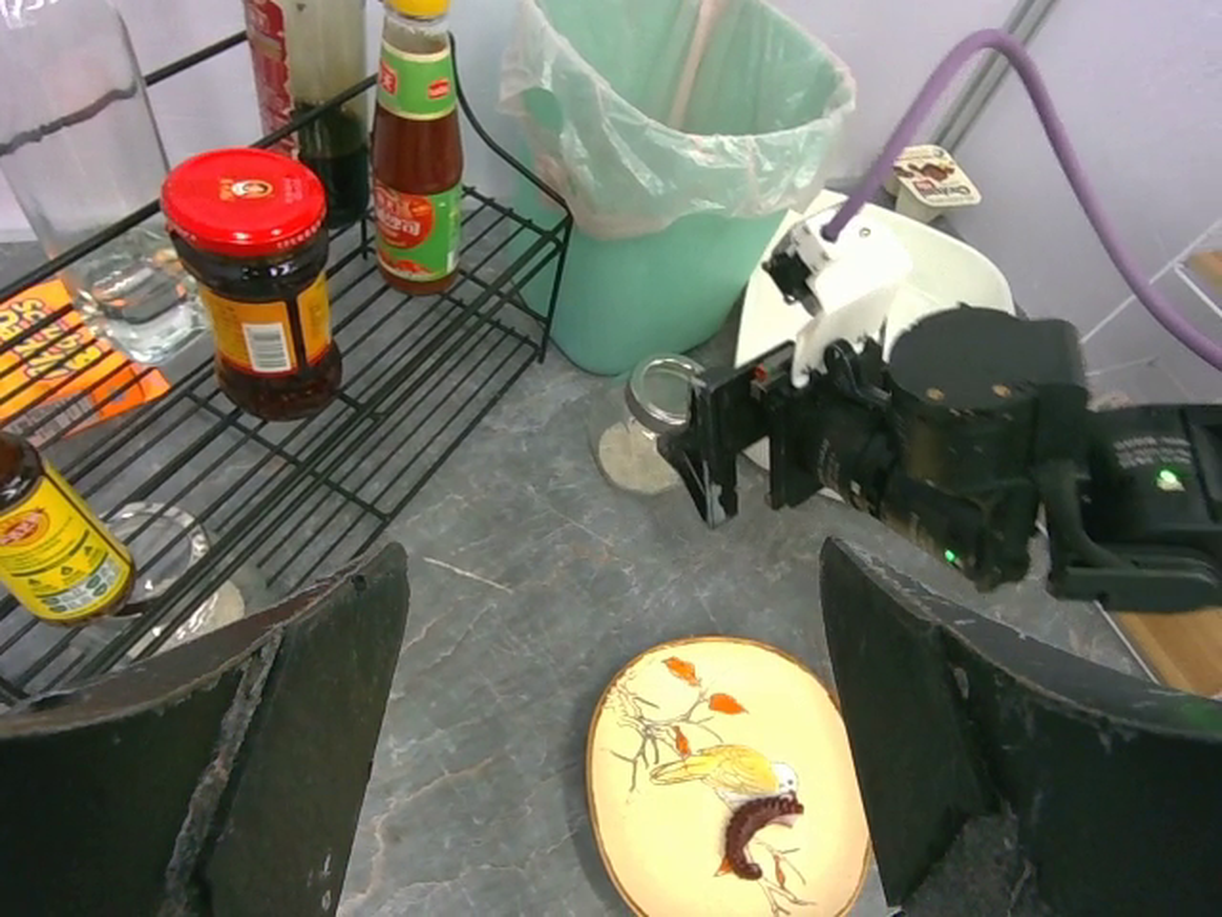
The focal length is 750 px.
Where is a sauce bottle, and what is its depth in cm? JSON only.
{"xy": [417, 138], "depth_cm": 40.6}
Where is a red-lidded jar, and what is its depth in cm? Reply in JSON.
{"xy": [243, 209], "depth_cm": 32.1}
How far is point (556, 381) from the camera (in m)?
0.670
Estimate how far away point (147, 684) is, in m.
0.079
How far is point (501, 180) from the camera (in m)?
0.691
